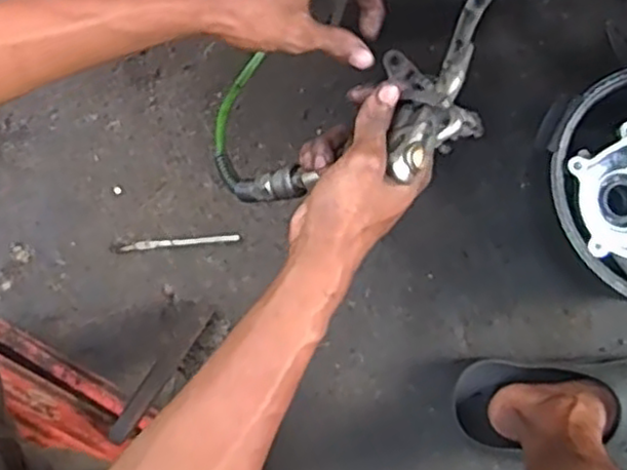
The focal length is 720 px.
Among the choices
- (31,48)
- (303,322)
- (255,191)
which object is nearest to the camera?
(31,48)

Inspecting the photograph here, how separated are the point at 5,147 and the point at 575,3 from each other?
71.2cm

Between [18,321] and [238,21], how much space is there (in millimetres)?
555

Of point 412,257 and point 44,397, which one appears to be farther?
point 412,257

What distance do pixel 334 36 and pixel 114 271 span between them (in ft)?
1.585

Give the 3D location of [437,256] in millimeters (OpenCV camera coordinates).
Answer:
(142, 22, 834)

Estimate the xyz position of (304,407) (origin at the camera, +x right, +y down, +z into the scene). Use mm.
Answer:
(-10, 185, 812)

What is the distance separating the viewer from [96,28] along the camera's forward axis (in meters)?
0.388

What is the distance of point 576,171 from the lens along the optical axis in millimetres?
697

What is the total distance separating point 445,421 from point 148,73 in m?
0.530

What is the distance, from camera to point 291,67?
0.842 meters

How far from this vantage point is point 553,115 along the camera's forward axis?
709 mm

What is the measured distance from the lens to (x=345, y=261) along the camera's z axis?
1.417ft

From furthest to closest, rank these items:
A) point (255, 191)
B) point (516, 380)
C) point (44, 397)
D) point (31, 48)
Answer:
point (516, 380), point (44, 397), point (255, 191), point (31, 48)

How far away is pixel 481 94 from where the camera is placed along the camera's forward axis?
33.10 inches

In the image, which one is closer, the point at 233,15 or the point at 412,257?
the point at 233,15

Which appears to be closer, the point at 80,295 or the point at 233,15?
the point at 233,15

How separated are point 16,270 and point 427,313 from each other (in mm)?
475

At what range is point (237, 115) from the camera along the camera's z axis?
0.851 meters

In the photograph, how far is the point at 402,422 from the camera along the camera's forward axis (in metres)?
0.817

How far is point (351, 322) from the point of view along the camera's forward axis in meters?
0.823

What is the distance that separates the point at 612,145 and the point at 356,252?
1.251 ft

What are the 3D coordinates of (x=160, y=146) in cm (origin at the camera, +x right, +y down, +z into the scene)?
(-18.2, -10.7, 84.6)
